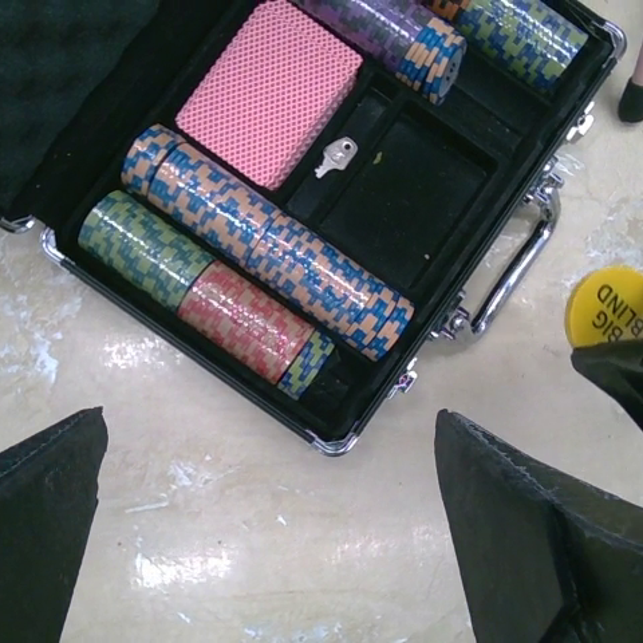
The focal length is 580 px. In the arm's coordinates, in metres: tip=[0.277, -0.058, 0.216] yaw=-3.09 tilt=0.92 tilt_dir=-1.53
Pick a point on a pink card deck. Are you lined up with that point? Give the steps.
Pink card deck: at (269, 87)
Spot straight below the gripper: (276, 394)
Offset right in the picture ≈ -0.006 m
Offset up in the picture ≈ 0.176 m
Picture right, in the arm's axes = (cos(yaw), sin(yaw)) = (cos(-3.09), sin(-3.09)) = (-0.999, -0.052)
Picture up, in the arm's axes = (-sin(yaw), cos(yaw)) = (0.052, -0.999)
Move = offset right * picture right + offset up * picture up = -0.006 * (-0.999, -0.052) + 0.176 * (0.052, -0.999) = (0.015, -0.176) m
New position = tip + move = (0.277, -0.058) + (0.015, -0.176) = (0.292, -0.234) m
Distance to move = sqrt(0.015^2 + (-0.176)^2) = 0.177 m
Lined up (within 0.02 m)? 0.177 >= 0.02, so no
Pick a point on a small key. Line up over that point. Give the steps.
Small key: at (335, 156)
Spot straight below the gripper: (276, 394)
Offset right in the picture ≈ 0.034 m
Offset up in the picture ≈ 0.143 m
Picture right, in the arm's axes = (cos(yaw), sin(yaw)) = (cos(-3.09), sin(-3.09)) = (-0.999, -0.052)
Picture up, in the arm's axes = (-sin(yaw), cos(yaw)) = (0.052, -0.999)
Move = offset right * picture right + offset up * picture up = 0.034 * (-0.999, -0.052) + 0.143 * (0.052, -0.999) = (-0.027, -0.145) m
New position = tip + move = (0.277, -0.058) + (-0.027, -0.145) = (0.250, -0.203) m
Distance to move = sqrt((-0.027)^2 + (-0.145)^2) = 0.147 m
Lined up before the move (within 0.02 m)? 0.147 >= 0.02, so no
